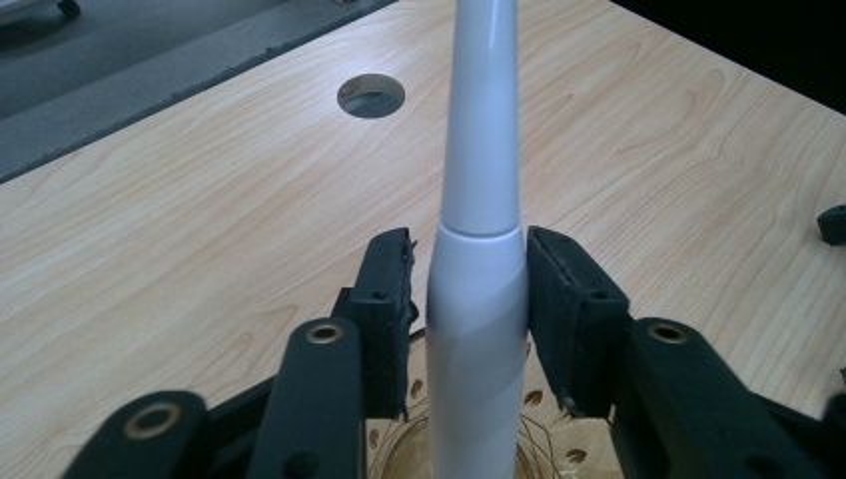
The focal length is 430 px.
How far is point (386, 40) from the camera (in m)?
0.35
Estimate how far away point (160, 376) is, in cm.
20.6
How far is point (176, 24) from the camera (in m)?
1.38
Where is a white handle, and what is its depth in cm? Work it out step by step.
Location: (477, 330)
Endpoints: (435, 239), (523, 239)
Span in the image = 523 - 435 = 88 px
Real span ~ 1.8 cm
Distance = focal length * real span / span in the image = 430 * 1.8 / 88 = 8.8 cm
